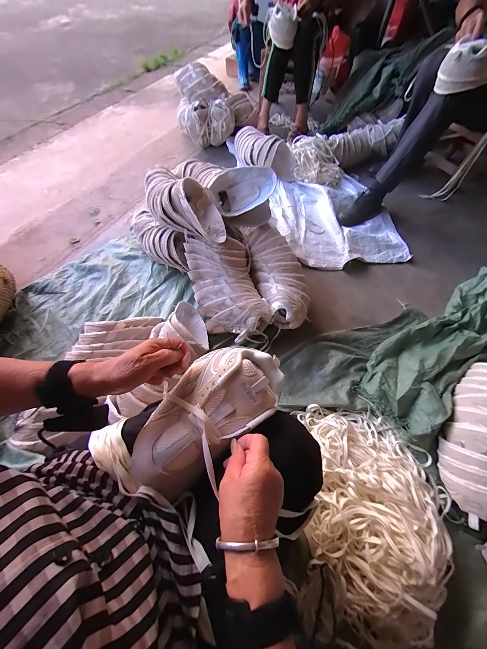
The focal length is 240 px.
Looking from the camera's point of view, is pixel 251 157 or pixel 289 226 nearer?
pixel 289 226

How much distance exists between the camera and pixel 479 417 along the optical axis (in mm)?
618

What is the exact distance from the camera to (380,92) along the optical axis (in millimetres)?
1406

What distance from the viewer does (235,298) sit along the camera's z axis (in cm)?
80.5

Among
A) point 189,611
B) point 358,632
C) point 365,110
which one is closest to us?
point 189,611

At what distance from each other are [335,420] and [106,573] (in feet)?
2.043

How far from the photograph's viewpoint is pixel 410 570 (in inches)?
18.13

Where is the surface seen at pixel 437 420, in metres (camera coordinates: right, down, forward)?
(0.528, 0.260, 0.650)

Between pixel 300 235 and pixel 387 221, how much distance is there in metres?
0.447

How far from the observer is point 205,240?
83.6 cm

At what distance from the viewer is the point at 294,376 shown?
0.804m

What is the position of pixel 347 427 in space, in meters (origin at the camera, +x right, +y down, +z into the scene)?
(0.297, 0.295, 0.687)

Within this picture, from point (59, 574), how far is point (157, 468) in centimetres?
13.8

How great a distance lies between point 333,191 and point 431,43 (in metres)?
0.957

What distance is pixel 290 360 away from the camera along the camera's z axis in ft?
2.711

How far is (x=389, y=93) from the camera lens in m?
1.392

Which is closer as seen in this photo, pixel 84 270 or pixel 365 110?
pixel 84 270

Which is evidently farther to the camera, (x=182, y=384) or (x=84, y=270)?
(x=84, y=270)

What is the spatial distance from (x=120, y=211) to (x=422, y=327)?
1529 mm

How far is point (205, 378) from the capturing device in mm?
353

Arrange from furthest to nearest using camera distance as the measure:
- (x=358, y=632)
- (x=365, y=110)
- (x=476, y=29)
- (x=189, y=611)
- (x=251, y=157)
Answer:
(x=365, y=110) → (x=251, y=157) → (x=476, y=29) → (x=358, y=632) → (x=189, y=611)

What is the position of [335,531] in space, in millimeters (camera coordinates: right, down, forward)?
(206, 461, 533)

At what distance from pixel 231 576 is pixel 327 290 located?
913 millimetres
